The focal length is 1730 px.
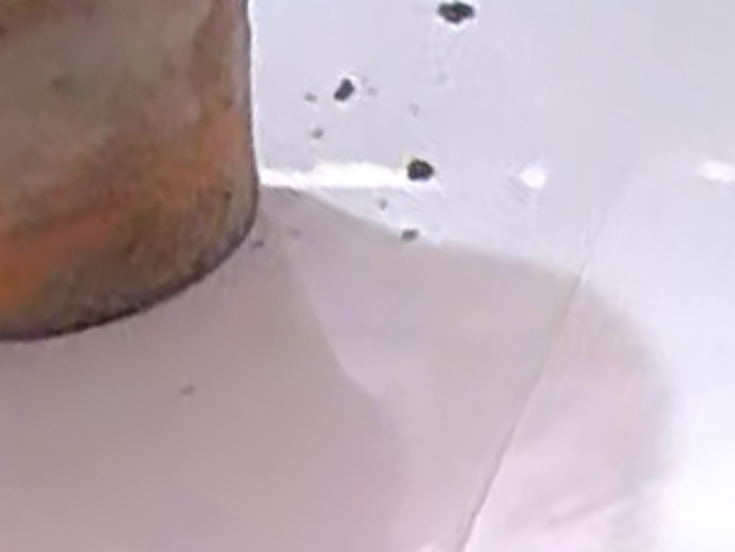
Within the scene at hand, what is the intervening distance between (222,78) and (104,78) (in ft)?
0.20

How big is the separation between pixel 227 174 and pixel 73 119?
0.290ft

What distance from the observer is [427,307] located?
960 millimetres

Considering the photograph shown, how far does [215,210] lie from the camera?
0.88 m

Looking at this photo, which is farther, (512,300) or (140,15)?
(512,300)

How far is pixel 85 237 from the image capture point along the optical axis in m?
0.87

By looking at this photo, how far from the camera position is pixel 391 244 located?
951mm

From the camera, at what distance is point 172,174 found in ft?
2.82

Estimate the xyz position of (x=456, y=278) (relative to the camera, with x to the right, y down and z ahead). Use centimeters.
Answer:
(4.8, 0.1, 93.1)

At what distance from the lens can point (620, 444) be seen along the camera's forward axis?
0.94 metres

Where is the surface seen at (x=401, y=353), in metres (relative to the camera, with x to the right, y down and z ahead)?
(0.019, 0.044, 0.993)

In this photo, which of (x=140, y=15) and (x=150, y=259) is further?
(x=150, y=259)

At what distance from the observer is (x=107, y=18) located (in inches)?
31.20

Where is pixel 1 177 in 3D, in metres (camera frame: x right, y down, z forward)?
(-0.178, -0.048, 0.852)

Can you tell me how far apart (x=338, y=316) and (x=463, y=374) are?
0.276 feet

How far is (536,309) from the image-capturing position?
90.8 cm

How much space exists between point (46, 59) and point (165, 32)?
0.06 metres

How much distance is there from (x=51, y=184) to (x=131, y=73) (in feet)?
0.24

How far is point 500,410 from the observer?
3.189ft

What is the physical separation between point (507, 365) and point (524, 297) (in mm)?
56
